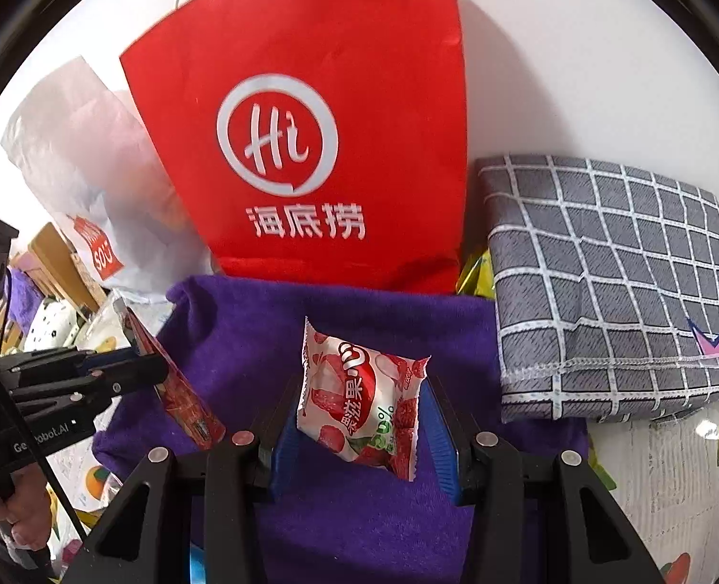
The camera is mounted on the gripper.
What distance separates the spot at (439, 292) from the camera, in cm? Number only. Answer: 22.4
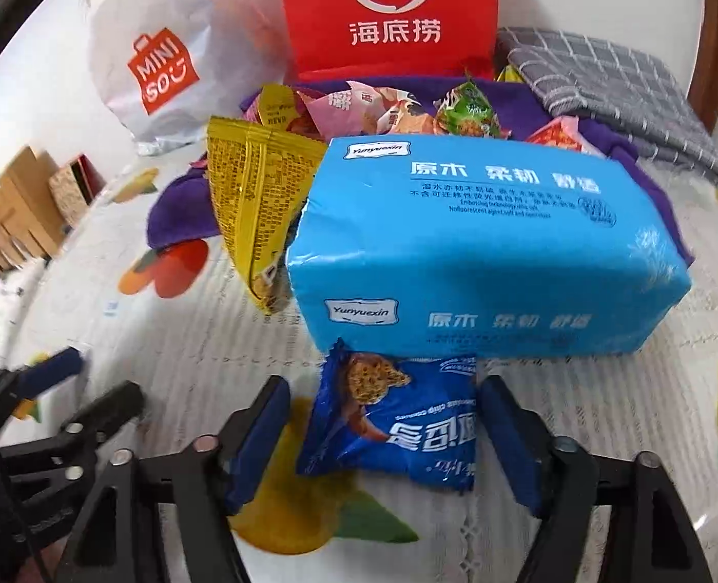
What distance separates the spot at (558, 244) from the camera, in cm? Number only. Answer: 8.3
